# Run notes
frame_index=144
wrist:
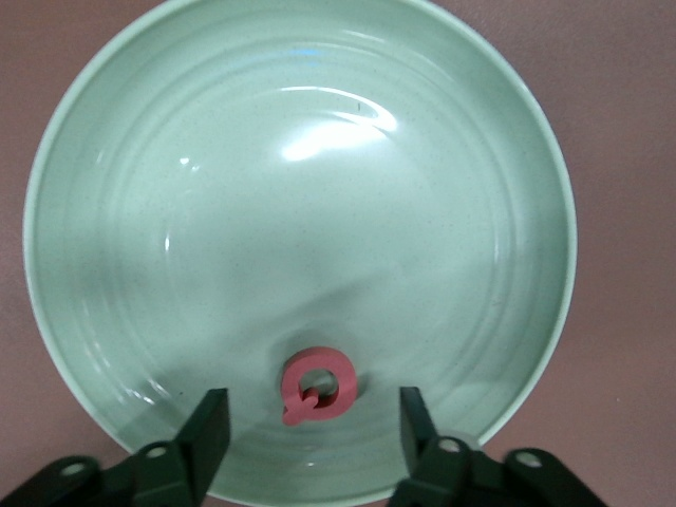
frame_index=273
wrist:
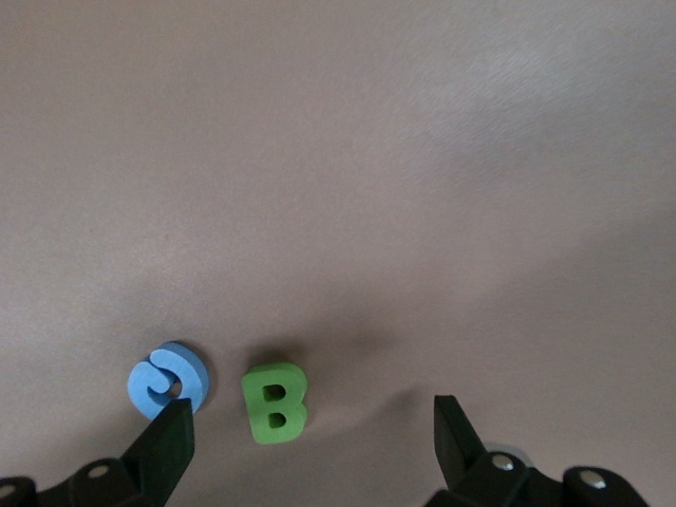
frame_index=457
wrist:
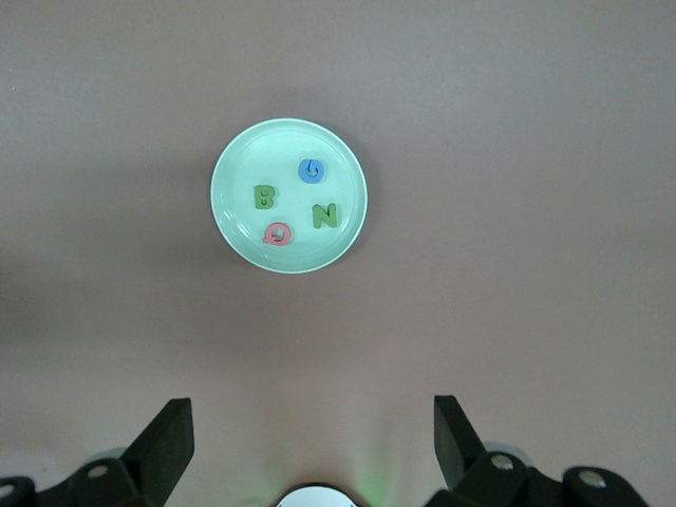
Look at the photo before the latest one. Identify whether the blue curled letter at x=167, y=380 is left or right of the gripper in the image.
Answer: left
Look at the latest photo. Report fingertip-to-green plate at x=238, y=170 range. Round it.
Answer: 0.42 m
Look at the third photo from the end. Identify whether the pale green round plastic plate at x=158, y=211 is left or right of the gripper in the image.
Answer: left
